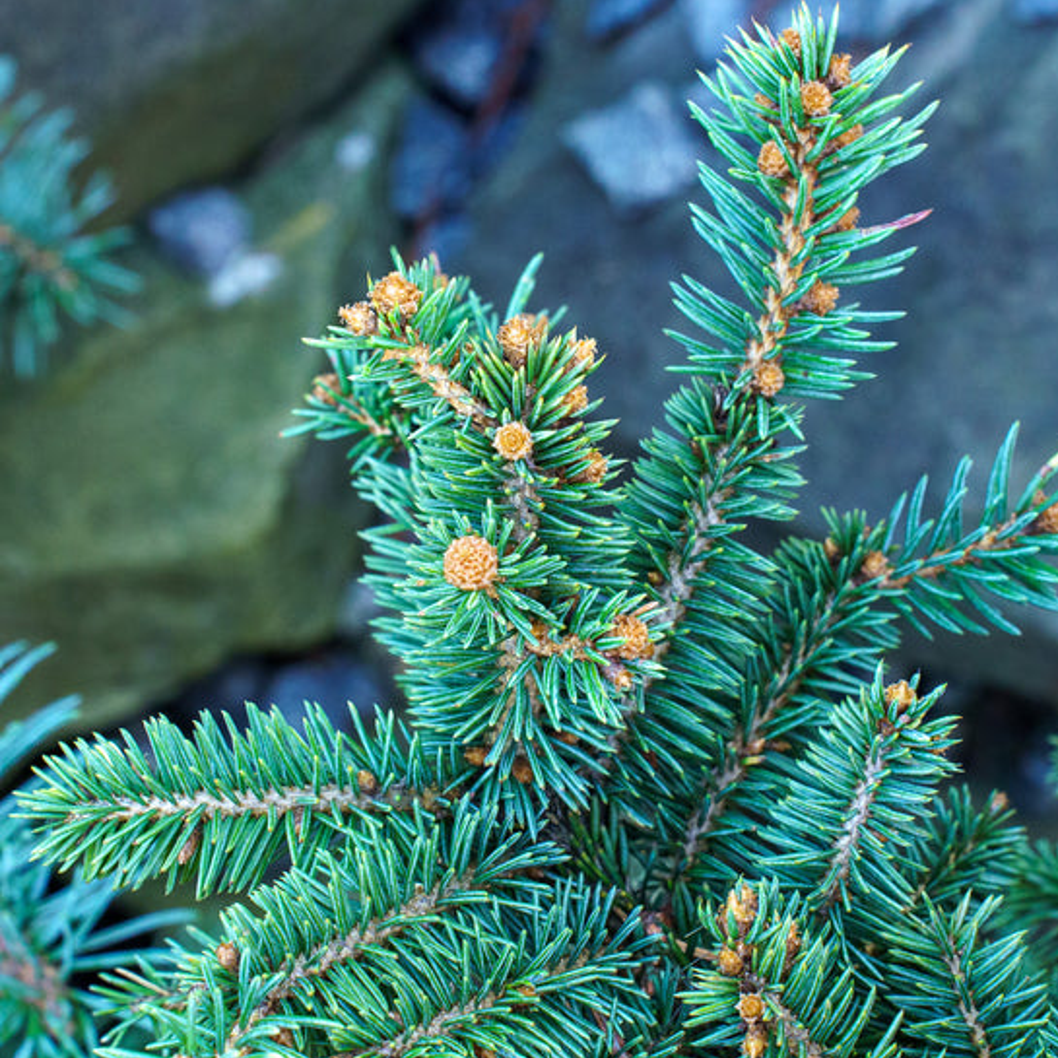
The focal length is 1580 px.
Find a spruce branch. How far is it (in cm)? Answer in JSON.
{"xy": [218, 796], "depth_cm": 32.0}
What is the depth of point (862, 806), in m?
0.317
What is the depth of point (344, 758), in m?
0.324
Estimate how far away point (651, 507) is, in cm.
33.5
